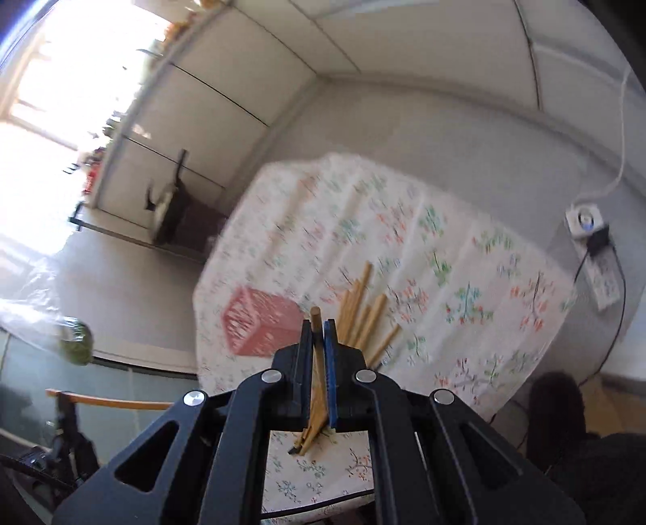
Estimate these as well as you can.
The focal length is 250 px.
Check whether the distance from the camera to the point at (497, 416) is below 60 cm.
yes
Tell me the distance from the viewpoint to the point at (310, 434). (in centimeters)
around 29.0 cm
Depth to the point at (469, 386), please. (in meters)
around 0.197 m
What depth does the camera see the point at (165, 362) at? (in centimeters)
around 54.0 cm
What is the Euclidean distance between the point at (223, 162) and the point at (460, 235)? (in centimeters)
around 122.1 cm
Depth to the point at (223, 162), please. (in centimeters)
around 114.6 cm
